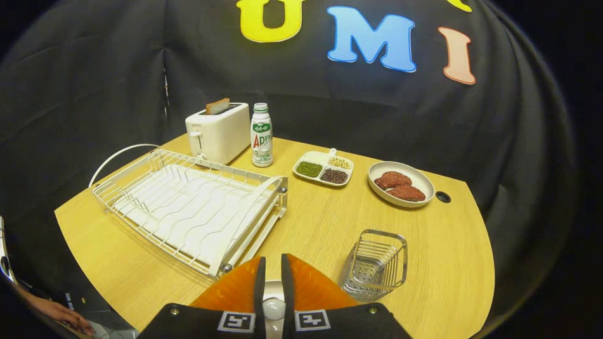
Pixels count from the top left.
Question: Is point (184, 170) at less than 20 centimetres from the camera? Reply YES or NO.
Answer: NO

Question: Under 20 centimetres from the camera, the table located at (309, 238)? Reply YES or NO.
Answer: NO

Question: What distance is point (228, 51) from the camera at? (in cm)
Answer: About 71.5 centimetres

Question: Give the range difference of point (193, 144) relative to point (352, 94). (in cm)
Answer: About -22.7 centimetres

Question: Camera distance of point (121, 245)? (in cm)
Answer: About 26.6 centimetres

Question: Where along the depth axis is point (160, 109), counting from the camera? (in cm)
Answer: About 86.5 centimetres

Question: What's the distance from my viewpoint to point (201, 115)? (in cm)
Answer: About 51.5 centimetres

